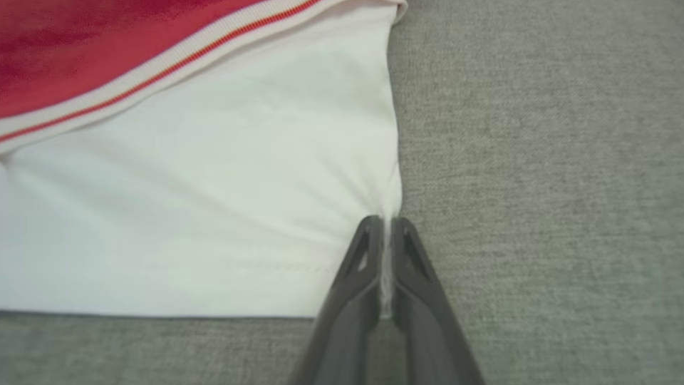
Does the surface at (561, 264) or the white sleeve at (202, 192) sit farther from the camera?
The white sleeve at (202, 192)
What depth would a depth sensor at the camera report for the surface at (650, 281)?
About 7.8 centimeters
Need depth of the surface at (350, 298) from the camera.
About 7.3 centimeters
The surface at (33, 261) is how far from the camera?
About 10.4 centimeters
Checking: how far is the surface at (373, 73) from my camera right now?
About 11.9 centimeters
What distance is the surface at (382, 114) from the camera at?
About 11.2 centimeters
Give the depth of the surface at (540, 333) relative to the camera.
About 7.6 centimeters
